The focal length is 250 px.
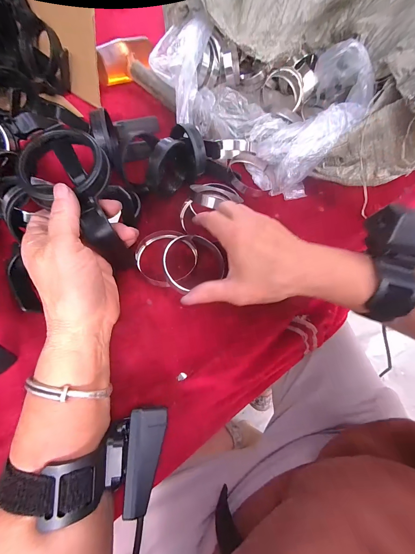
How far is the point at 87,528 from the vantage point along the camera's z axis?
16.1 centimetres

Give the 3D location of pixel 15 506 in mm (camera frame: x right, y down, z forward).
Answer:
(-113, 135, 148)

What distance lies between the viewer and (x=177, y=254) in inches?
11.94

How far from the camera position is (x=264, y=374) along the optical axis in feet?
0.98

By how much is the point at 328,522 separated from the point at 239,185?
0.34m

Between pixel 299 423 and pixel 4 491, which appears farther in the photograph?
pixel 299 423

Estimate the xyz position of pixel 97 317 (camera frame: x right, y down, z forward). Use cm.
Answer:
(-8.1, 3.0, 18.4)

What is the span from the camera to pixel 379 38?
1.210ft

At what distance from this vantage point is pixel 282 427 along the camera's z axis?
34.7 centimetres

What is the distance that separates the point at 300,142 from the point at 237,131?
0.326ft

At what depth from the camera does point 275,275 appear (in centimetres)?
21.6

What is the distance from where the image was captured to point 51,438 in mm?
159

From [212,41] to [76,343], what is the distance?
1.494 ft

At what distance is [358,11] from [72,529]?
74.3 cm

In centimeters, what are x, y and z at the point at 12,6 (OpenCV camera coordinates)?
(-29.8, -41.4, 38.4)

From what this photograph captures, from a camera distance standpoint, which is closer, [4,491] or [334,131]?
[4,491]

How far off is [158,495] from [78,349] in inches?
10.66

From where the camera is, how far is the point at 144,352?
0.849 ft

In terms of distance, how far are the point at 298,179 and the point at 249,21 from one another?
25.5cm

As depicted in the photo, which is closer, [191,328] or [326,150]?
[191,328]

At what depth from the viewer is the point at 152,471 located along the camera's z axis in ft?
0.61

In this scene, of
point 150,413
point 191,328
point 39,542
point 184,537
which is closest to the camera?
point 39,542

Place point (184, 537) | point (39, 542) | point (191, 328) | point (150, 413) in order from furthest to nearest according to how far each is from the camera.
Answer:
1. point (184, 537)
2. point (191, 328)
3. point (150, 413)
4. point (39, 542)
